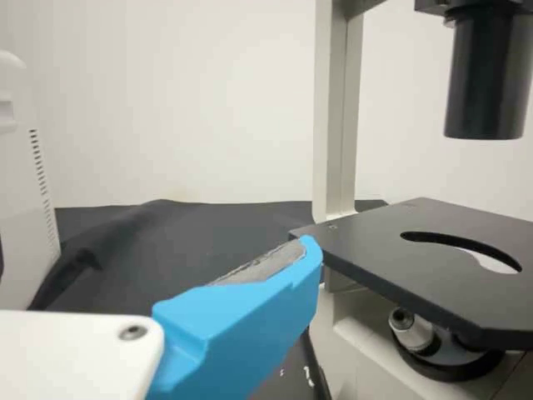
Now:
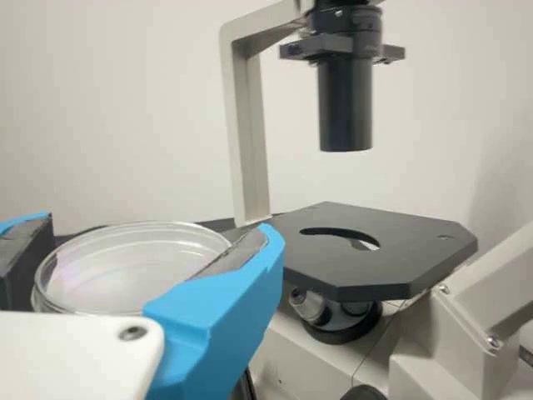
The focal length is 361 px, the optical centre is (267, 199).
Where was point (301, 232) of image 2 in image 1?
[402, 235]
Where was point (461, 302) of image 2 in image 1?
out of view
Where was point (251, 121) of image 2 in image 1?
[345, 96]
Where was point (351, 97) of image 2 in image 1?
[505, 67]
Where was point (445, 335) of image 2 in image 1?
out of view
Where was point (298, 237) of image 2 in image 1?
[400, 243]
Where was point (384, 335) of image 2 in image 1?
[508, 380]
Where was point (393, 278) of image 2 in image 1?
out of view
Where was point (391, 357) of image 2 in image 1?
out of view
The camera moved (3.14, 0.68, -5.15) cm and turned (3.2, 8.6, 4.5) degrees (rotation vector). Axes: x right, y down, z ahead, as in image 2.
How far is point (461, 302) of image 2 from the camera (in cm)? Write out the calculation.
In image 1: out of view, so can't triangulate
Depth ≈ 24.0 cm
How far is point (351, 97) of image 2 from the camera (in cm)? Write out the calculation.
In image 1: (505, 67)
Lens distortion: small
Without the rotation = (505, 67) rotated by (-3.2, -8.6, -4.5) degrees = (421, 84)
Shift in x = 421 - 351 = 70 px
Pixels from centre = 421 - 267 = 154 px
Depth = (focal length * move right - pixels from centre * move ahead) / shift = (361 * 3.14 - 154 * (-5.15)) / 70 = (1133.54 - (-793.1)) / 70 = 1926.64 / 70 = 27.5 cm
